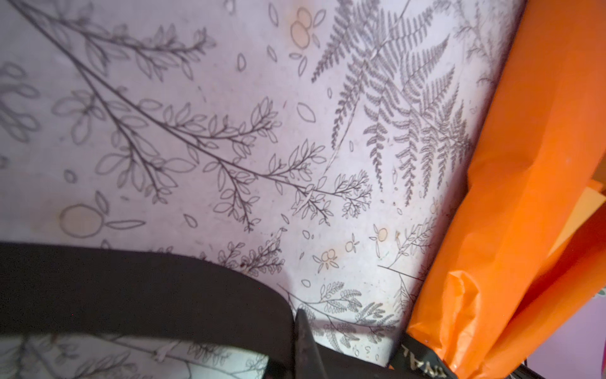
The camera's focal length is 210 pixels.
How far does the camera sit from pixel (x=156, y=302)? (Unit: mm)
69 millimetres
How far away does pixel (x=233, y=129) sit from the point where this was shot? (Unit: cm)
7.6 centimetres
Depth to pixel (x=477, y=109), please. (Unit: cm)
16.5 centimetres
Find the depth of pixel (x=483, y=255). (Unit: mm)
129 millimetres
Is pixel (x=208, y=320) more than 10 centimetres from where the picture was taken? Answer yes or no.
no
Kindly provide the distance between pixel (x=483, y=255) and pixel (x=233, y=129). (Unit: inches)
6.2 inches
